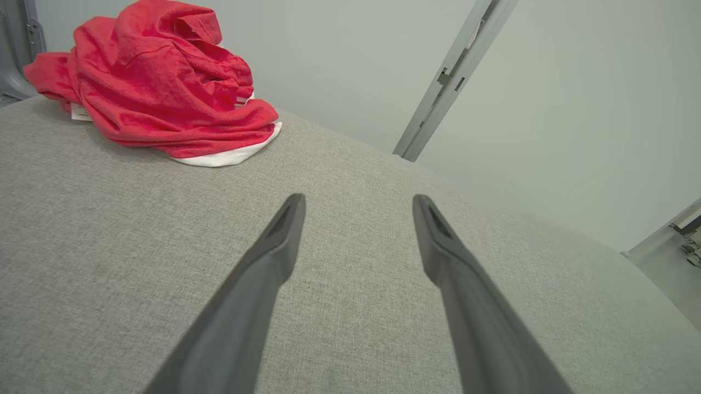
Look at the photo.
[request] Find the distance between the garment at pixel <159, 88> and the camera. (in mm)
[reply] 229 mm
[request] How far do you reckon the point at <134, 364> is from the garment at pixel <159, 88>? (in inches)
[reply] 8.3 in
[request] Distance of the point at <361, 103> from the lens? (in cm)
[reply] 69.9 cm
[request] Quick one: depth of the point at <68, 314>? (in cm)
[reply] 14.1 cm
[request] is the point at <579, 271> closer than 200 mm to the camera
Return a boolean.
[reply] False
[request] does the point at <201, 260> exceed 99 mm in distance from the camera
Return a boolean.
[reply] True
